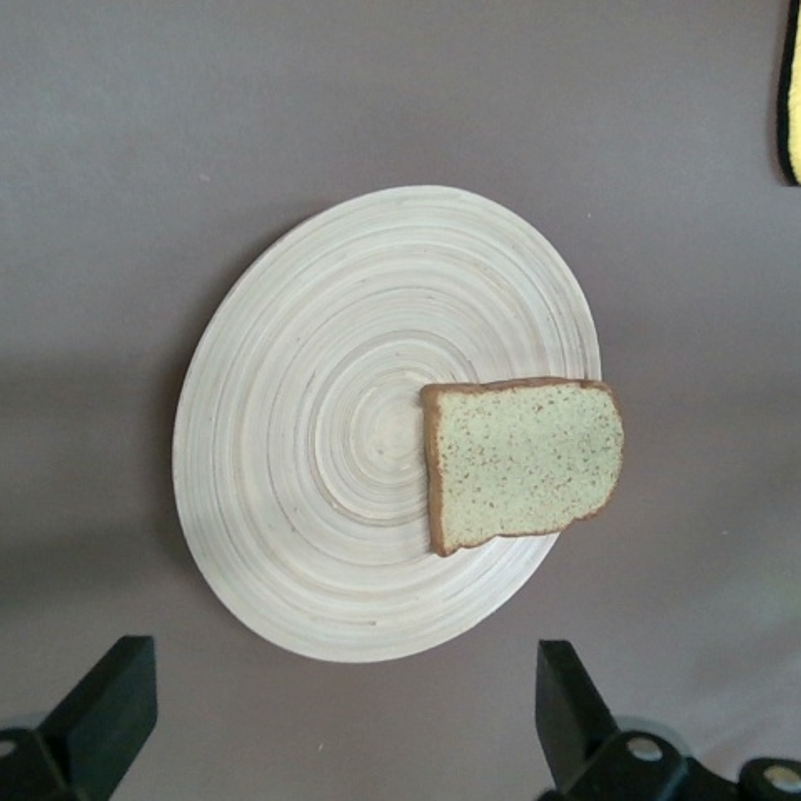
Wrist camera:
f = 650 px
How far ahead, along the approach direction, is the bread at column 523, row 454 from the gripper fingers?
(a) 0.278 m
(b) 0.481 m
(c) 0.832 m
(a) 0.278 m

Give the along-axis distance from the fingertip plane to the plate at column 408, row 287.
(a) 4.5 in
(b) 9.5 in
(b) 9.5 in

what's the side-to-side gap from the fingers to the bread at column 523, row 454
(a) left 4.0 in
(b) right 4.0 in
(b) right 4.0 in

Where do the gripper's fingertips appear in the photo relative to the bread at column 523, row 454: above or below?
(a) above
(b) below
(b) below

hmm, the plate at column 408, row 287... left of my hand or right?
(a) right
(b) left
(a) right

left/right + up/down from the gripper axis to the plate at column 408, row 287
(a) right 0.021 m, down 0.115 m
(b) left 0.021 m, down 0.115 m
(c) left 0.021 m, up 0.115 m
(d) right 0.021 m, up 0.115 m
(d) right 0.021 m, up 0.115 m

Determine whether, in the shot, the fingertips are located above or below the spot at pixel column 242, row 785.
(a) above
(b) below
(a) above

